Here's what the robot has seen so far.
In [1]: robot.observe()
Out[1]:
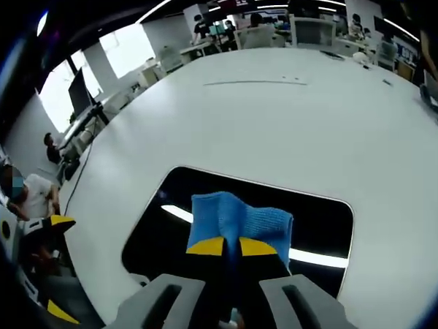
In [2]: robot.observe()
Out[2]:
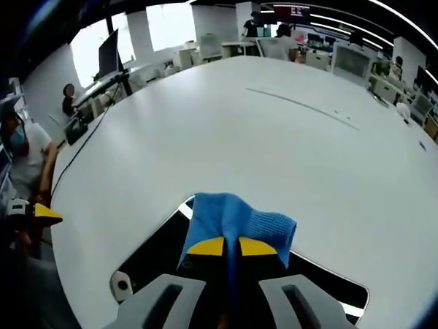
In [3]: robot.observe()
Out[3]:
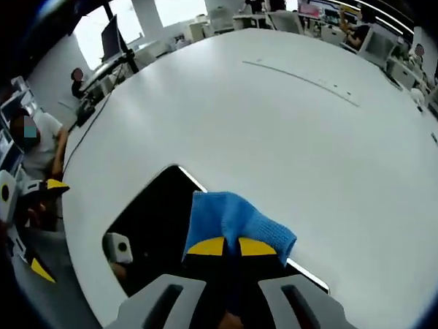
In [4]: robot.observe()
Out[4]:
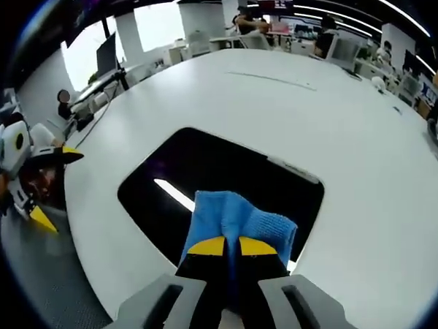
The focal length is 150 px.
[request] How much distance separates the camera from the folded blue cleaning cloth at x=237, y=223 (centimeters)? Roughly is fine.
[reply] 11
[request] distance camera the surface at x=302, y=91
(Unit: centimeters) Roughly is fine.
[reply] 30
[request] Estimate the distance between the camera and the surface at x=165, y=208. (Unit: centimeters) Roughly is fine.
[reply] 16
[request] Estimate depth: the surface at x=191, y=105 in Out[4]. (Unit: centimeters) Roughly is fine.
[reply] 31
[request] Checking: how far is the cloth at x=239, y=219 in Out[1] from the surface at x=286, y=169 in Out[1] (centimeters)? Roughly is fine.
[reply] 9
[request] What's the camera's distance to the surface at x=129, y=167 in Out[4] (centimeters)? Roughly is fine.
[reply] 22
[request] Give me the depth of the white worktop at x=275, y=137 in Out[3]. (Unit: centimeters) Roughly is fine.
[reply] 18
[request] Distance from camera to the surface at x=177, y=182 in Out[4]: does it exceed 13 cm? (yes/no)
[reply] Yes
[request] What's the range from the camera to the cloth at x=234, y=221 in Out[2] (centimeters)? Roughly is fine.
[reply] 11
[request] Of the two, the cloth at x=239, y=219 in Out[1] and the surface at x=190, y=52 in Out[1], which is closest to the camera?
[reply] cloth at x=239, y=219 in Out[1]
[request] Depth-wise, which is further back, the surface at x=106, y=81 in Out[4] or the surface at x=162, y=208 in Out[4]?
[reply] surface at x=106, y=81 in Out[4]
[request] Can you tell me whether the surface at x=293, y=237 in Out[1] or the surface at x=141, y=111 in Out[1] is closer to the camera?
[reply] surface at x=293, y=237 in Out[1]
